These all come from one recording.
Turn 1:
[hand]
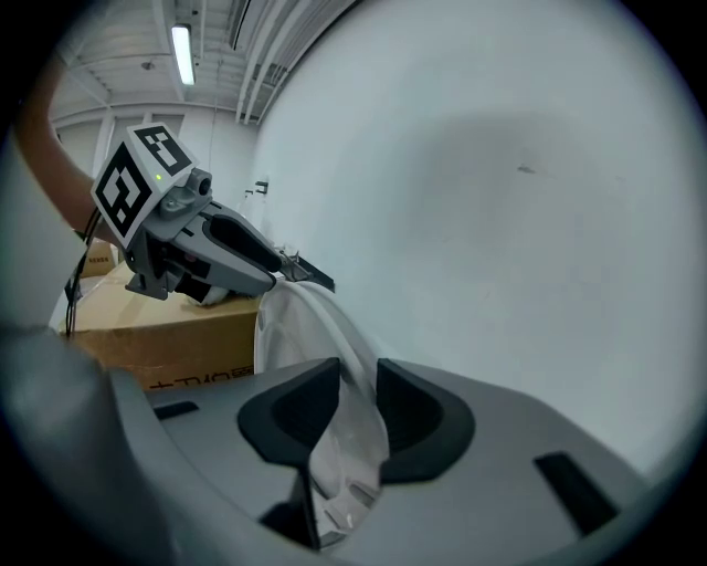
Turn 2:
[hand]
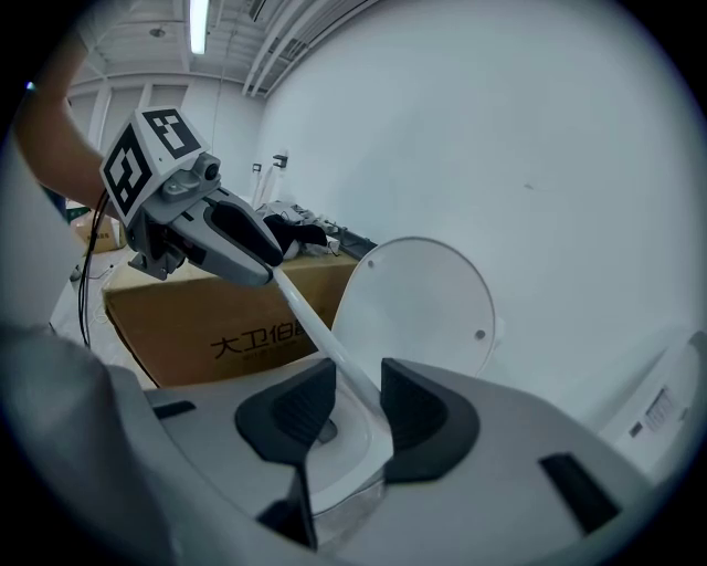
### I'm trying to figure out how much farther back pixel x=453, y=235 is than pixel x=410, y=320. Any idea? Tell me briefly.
Roughly 0.124 m farther from the camera.

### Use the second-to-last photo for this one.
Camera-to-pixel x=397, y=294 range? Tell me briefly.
I'd say 0.354 m.

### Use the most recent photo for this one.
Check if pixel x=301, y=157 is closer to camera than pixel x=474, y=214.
No.

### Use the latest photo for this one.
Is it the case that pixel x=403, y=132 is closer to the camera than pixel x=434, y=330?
No.

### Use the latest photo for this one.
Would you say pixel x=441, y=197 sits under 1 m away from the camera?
Yes.

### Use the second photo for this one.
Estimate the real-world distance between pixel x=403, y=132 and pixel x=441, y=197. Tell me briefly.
Approximately 0.320 m.

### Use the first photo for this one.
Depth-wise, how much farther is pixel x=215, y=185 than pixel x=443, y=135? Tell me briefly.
By about 1.857 m.

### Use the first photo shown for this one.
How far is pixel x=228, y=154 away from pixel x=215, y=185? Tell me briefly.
0.666 m or so.

